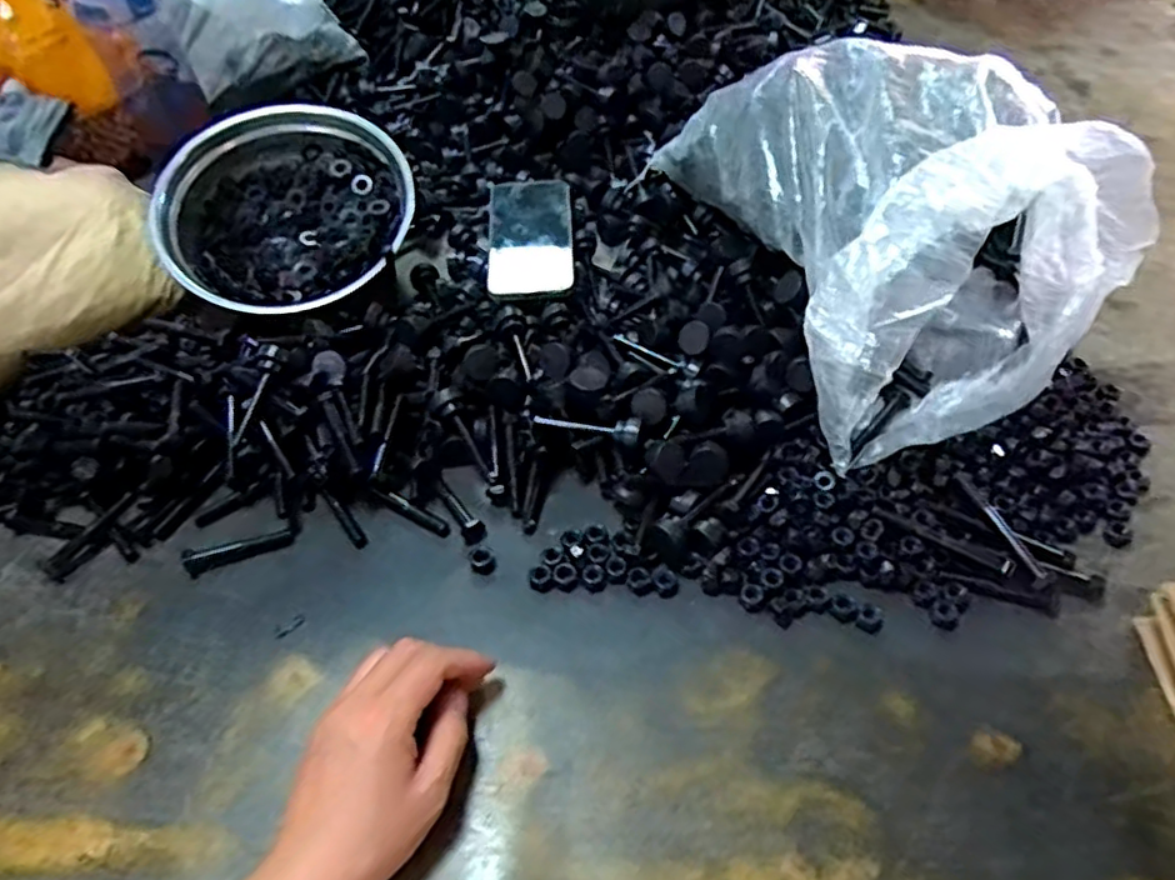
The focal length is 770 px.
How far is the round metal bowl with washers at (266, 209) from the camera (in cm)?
68.2
